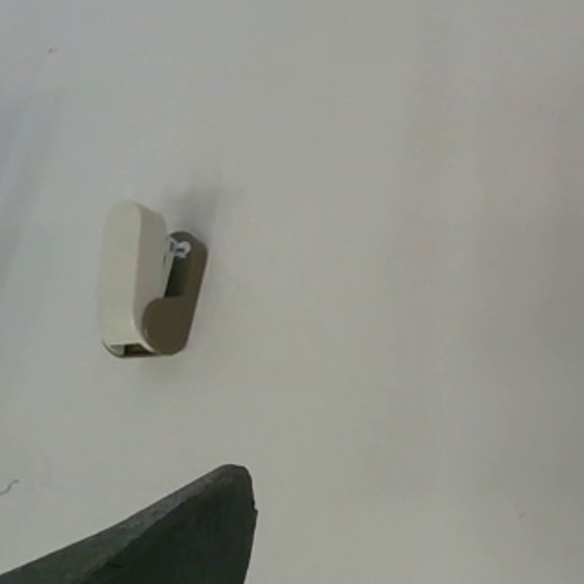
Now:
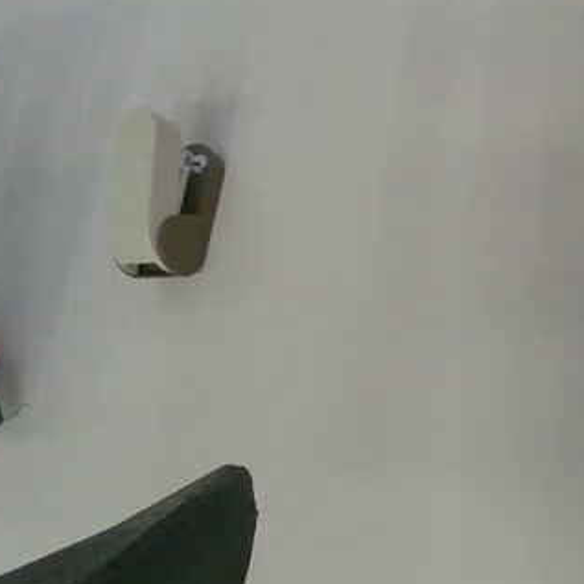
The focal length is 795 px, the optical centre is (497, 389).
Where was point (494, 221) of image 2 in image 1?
[458, 294]
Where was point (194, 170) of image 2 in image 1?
[178, 256]
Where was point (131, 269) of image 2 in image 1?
[118, 350]
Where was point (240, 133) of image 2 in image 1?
[223, 221]
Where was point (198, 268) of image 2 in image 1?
[181, 346]
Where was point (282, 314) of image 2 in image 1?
[261, 387]
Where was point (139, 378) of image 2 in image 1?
[124, 454]
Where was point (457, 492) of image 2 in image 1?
[427, 552]
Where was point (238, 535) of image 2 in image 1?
on the gripper
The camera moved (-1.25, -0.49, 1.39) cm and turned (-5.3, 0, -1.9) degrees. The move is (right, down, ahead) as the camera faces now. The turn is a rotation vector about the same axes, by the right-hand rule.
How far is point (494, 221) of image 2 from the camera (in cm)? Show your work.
In image 1: (458, 294)
Lens distortion: small
Without the rotation = (458, 294) rotated by (5.3, 0, 1.9) degrees = (462, 217)
Parallax in x = 462 − 494 = -32 px
Pixels from centre = 462 − 497 = -35 px
Depth = (focal length × move right − pixels from centre × move ahead) / parallax = (795 × (-1.25) − (-35) × 1.39) / (-32) = (-993.75 − (-48.65)) / (-32) = -945.1 / (-32) = 29.5 cm
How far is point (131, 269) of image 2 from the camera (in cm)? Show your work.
In image 1: (118, 350)
Lens distortion: small
Without the rotation = (118, 350) rotated by (5.3, 0, 1.9) degrees = (117, 263)
Parallax in x = 117 − 131 = -14 px
Pixels from centre = 117 − 497 = -380 px
Depth = (focal length × move right − pixels from centre × move ahead) / parallax = (795 × (-1.25) − (-380) × 1.39) / (-14) = (-993.75 − (-528.2)) / (-14) = -465.55 / (-14) = 33.3 cm
